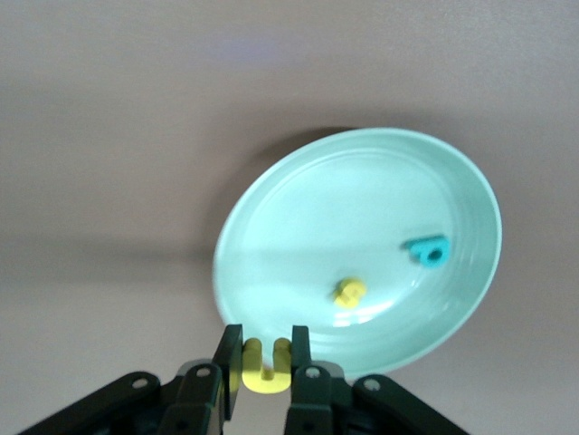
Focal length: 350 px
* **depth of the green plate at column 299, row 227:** 9.4in
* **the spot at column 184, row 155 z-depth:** 8.6in
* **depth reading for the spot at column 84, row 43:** 7.4in
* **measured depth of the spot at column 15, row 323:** 10.0in
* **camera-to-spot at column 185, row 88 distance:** 8.0in
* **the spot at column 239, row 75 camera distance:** 8.0in
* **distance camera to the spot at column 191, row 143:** 8.5in
